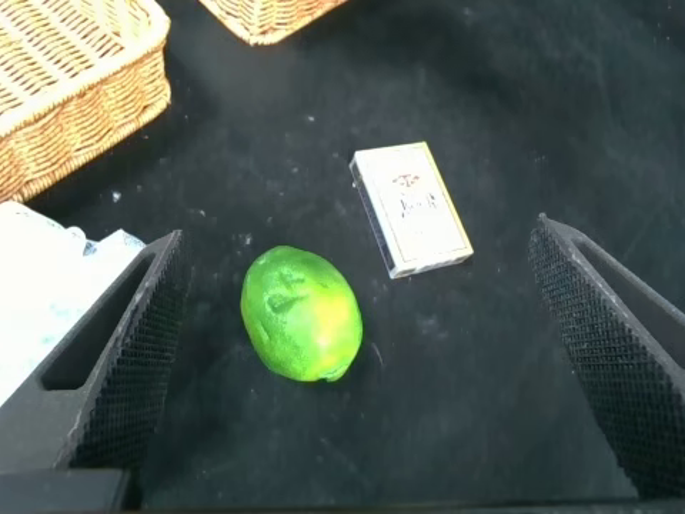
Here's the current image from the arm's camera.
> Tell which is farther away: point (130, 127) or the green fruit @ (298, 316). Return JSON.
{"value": "point (130, 127)"}
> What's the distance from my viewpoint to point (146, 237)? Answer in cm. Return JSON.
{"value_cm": 29.2}
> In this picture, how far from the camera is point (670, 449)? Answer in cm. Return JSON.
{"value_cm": 7.7}
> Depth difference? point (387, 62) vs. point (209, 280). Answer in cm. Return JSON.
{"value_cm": 11.8}
